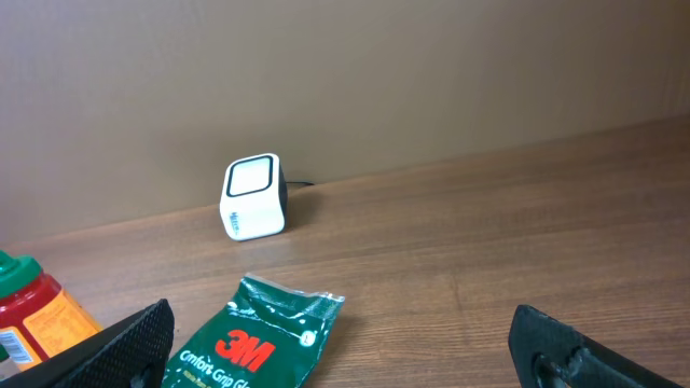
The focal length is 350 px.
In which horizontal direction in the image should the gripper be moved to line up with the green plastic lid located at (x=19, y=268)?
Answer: Left
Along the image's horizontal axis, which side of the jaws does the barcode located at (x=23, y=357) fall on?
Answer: Left
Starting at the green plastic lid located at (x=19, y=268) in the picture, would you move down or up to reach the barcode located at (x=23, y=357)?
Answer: Down
